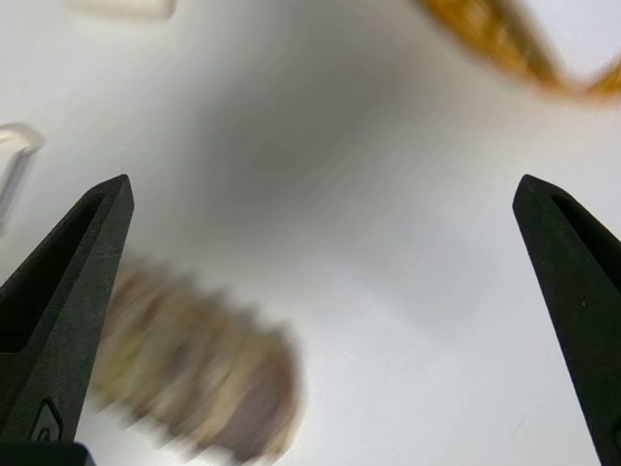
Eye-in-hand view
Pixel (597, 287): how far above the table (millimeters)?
Roughly 225mm
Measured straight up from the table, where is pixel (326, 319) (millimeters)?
Roughly 0mm
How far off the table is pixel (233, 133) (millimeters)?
Roughly 0mm
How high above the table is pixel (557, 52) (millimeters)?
Roughly 47mm
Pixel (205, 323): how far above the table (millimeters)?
Roughly 31mm
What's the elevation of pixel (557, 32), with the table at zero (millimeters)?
Roughly 48mm
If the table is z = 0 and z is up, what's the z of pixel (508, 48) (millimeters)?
Roughly 31mm
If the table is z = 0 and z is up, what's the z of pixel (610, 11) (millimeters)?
Roughly 50mm
